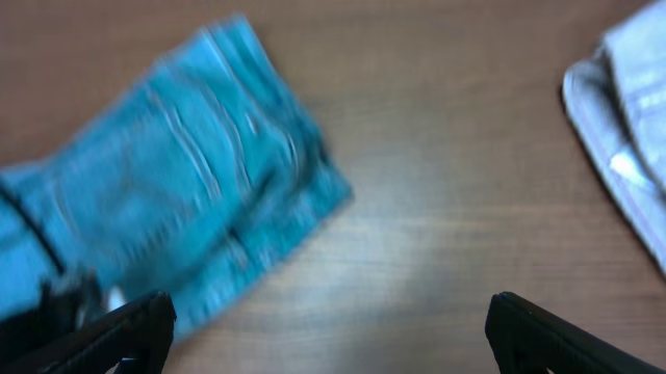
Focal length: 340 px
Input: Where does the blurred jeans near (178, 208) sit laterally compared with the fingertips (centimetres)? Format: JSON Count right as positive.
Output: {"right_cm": -13.4}
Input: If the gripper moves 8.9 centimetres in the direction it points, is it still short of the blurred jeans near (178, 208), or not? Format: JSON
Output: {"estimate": true}
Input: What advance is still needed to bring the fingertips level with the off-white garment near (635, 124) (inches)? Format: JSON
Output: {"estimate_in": 6.5}
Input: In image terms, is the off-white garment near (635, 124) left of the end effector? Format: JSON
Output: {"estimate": false}
